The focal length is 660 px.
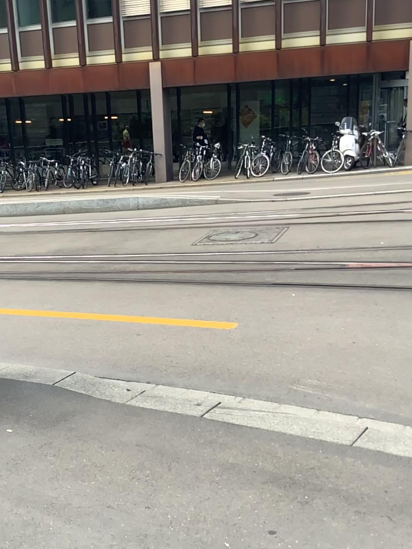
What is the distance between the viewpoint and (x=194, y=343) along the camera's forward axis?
4.64 m

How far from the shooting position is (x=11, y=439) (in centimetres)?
312

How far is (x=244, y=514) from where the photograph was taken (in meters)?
2.45

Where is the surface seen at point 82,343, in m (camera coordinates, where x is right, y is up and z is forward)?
(-0.91, -0.51, 4.84)

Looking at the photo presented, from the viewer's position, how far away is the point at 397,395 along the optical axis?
357 centimetres

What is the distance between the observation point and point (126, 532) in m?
2.36

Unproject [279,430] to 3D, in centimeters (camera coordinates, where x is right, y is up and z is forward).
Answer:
(35, -75, 318)

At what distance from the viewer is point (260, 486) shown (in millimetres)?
2646

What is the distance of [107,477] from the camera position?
2.75 meters

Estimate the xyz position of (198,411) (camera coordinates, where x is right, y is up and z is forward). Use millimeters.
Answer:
(-41, -718, 3431)

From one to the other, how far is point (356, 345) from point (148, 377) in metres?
1.38

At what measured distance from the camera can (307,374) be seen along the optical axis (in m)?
3.96

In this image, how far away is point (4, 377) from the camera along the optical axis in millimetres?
3991
